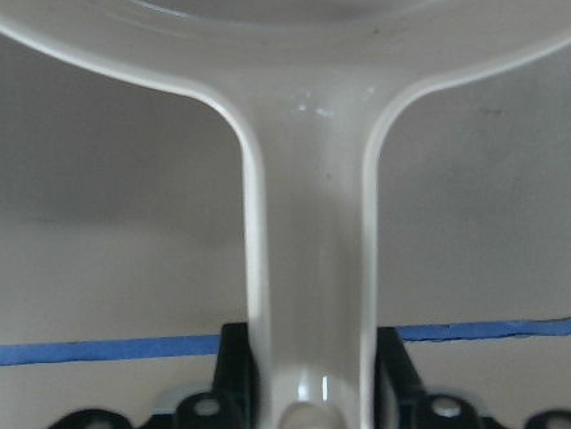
From the viewpoint of this photo, the spot at pixel (482,38) is 14.6 centimeters away.
The distance between the lens and the spot at pixel (207,334) is 22.4 centimeters.
Measured from the camera, the spot at pixel (295,8) is 18.0 centimeters away.
